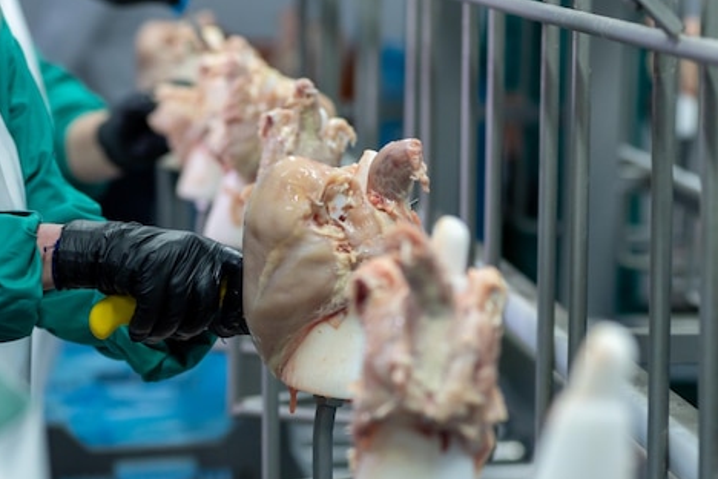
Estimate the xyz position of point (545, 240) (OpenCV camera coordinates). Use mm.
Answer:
(261, 1, 3780)

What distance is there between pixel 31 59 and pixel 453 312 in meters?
2.82

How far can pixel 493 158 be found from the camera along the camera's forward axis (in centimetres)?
444

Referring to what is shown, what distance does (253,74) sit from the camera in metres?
4.69

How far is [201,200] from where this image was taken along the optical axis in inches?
213

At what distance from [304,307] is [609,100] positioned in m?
2.97

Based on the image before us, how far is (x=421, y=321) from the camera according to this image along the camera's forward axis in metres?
1.96

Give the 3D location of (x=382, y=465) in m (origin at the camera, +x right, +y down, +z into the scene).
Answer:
(0.02, 0.17, 2.05)

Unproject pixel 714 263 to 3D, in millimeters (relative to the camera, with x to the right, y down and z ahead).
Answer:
(399, 27, 3032)

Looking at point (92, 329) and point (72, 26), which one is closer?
point (92, 329)

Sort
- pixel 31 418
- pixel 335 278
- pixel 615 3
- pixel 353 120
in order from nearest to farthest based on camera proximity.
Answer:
pixel 31 418 → pixel 335 278 → pixel 615 3 → pixel 353 120

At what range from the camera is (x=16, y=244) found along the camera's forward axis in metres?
3.18

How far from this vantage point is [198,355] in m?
3.52

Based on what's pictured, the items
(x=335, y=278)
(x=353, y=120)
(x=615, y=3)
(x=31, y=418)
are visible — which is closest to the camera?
(x=31, y=418)

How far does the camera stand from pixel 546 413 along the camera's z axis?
3843 millimetres

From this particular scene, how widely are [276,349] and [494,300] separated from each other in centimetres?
83

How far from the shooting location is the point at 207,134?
17.3 feet

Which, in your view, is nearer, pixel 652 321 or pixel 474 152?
pixel 652 321

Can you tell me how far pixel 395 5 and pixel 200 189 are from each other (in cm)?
656

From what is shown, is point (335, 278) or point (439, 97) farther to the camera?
point (439, 97)

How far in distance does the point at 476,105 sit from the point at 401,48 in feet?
20.1

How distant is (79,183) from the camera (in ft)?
20.8

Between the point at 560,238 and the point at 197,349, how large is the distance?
16.5ft
